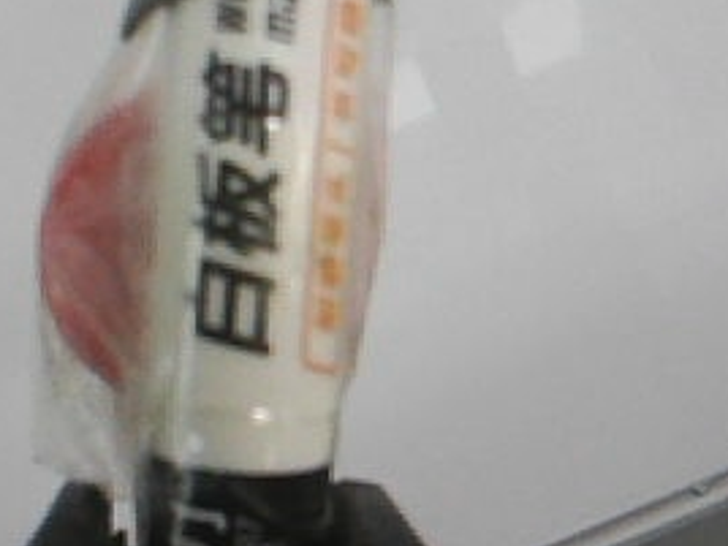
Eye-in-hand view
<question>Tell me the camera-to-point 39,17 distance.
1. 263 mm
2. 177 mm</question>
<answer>1</answer>
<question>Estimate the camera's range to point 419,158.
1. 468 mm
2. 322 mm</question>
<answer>2</answer>
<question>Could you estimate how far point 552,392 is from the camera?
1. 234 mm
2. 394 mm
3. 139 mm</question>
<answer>2</answer>
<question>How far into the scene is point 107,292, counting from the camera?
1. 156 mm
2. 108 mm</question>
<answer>2</answer>
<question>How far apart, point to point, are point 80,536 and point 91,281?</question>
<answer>21 mm</answer>
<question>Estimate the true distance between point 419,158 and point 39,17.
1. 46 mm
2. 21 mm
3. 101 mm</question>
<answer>3</answer>
